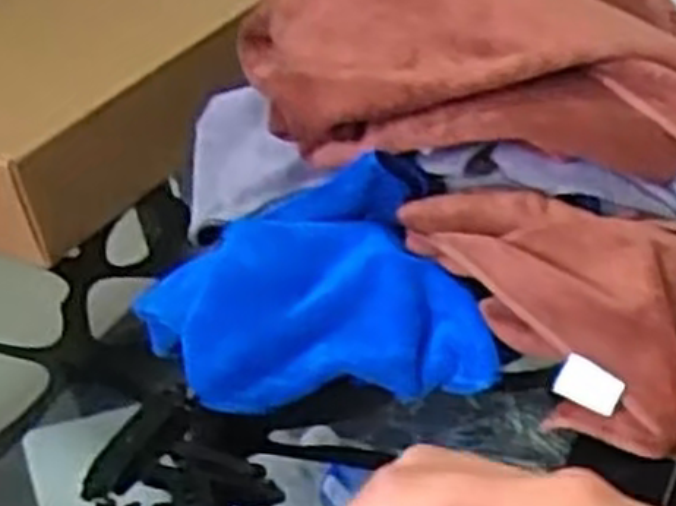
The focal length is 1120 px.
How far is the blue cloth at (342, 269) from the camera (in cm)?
62.4
